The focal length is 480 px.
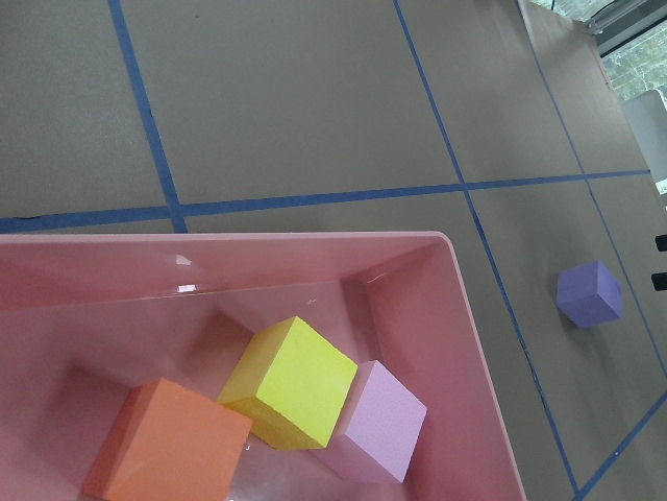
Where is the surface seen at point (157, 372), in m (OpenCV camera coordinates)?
(-0.116, 0.079, 0.318)

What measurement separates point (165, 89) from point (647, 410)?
2.692ft

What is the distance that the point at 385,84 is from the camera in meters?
0.588

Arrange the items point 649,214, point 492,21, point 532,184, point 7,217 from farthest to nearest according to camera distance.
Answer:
point 649,214 > point 492,21 > point 532,184 > point 7,217

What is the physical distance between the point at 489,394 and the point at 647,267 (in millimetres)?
760

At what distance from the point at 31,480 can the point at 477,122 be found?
2.148ft

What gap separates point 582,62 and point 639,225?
0.390 meters

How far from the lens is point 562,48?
1033 millimetres

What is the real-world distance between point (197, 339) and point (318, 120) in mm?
262

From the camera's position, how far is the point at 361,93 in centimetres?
55.3

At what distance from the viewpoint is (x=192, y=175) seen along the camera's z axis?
1.264 feet

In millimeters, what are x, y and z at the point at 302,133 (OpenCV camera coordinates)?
(-30, -117, 476)

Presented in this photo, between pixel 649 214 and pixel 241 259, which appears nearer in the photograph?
pixel 241 259

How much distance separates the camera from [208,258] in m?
0.290

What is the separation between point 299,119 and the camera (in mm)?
479

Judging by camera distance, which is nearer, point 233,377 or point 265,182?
point 233,377

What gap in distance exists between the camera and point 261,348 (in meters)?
0.340

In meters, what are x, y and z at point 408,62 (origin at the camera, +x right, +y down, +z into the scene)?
(0.098, -0.250, 0.635)

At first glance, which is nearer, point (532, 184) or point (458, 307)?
point (458, 307)

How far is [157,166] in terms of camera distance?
36.9 cm

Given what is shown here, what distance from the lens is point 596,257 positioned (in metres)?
0.813

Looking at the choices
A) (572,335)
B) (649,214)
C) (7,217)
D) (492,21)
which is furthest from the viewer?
(649,214)

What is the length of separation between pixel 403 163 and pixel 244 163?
0.703ft
